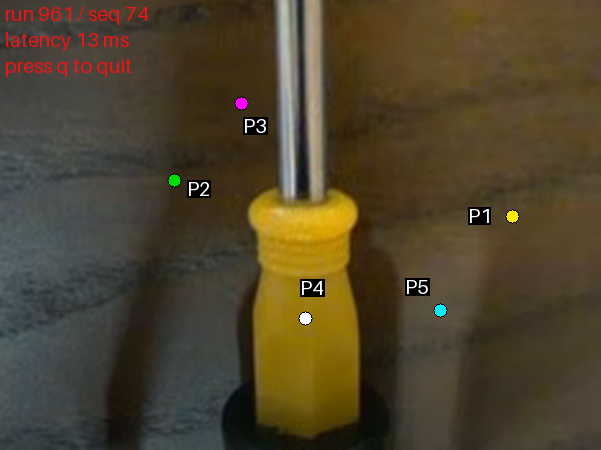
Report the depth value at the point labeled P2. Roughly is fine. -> 9 cm.
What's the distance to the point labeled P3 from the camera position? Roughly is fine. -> 9 cm.
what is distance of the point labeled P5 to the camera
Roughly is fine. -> 10 cm.
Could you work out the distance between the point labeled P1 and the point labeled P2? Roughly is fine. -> 4 cm.
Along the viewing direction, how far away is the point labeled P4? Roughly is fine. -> 8 cm.
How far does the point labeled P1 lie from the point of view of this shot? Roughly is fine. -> 9 cm.
